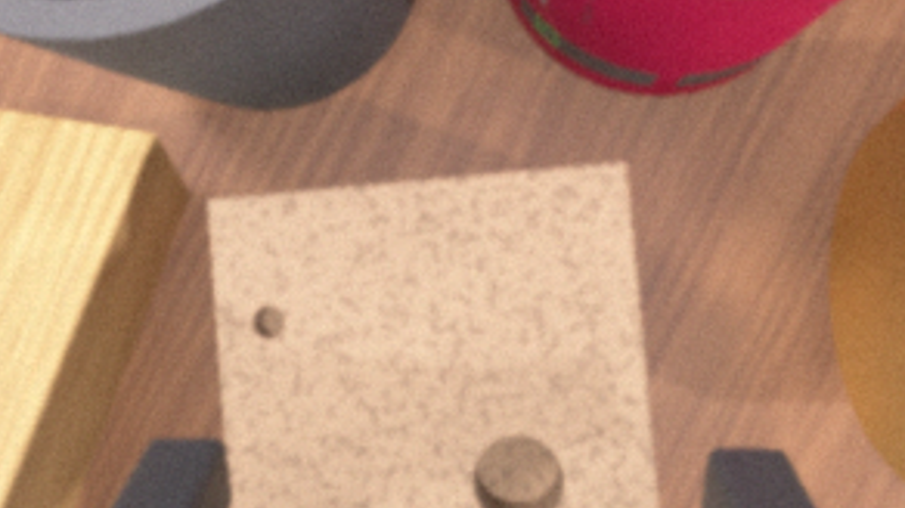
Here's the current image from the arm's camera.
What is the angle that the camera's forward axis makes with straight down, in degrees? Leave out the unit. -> 4
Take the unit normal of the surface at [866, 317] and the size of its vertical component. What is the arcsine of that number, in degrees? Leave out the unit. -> 0
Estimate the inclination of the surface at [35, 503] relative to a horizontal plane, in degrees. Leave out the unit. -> 90
